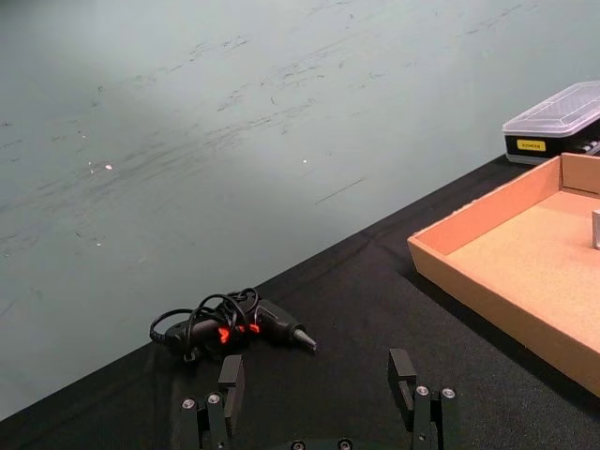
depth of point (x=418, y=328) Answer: 30.2cm
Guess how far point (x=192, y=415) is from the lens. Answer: 14.6cm
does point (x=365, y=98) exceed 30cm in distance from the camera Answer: yes
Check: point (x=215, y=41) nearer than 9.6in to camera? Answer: no
